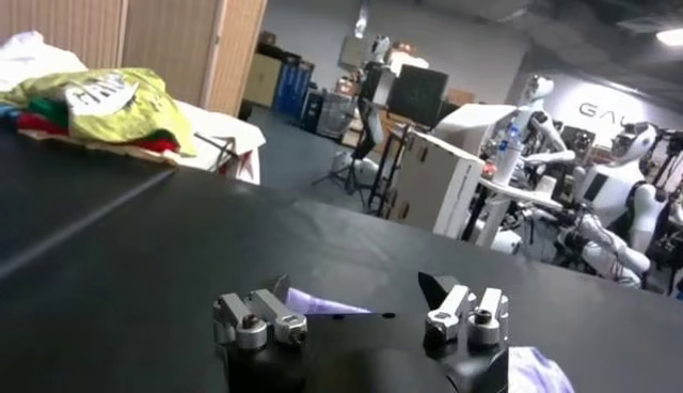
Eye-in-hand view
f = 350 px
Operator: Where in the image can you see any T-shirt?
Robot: (320, 304)
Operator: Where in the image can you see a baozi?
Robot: not in the image
